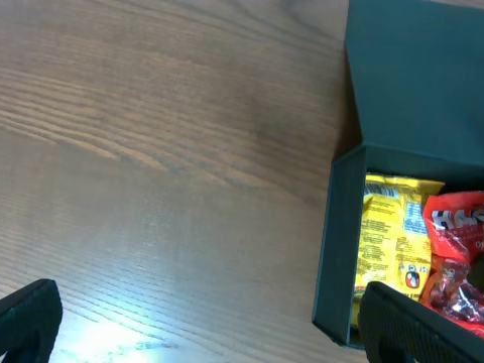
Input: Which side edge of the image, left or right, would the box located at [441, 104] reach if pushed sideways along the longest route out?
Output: Left
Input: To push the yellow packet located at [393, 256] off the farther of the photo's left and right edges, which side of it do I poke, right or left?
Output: Right
